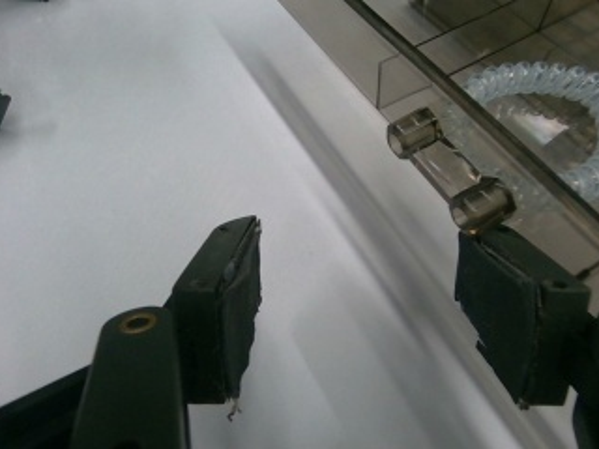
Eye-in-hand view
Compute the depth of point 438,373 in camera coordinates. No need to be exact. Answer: Roughly 11 centimetres.
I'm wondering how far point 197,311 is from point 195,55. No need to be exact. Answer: roughly 16 centimetres
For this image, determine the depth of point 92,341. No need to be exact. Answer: Maybe 12 centimetres.
